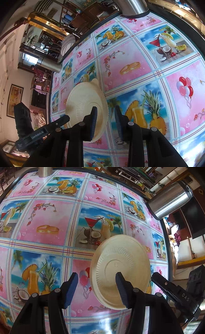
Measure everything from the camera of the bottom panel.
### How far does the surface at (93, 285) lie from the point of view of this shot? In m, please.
About 0.113 meters.

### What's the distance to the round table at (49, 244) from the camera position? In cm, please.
About 14.2 centimeters.

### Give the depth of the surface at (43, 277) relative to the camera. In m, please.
About 0.123 meters.

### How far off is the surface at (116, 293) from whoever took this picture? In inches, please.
About 6.6 inches.

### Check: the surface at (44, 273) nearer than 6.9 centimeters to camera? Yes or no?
No.

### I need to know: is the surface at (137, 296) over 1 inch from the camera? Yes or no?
Yes.

